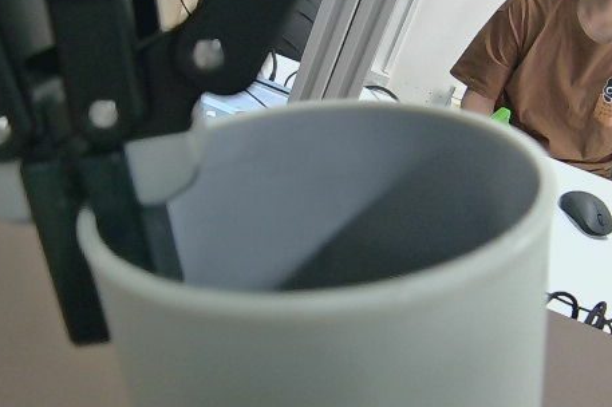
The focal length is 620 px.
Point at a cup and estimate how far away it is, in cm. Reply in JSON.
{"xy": [356, 309], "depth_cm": 8.2}
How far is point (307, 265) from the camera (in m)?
0.158
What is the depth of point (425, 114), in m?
0.143
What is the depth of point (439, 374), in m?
0.091
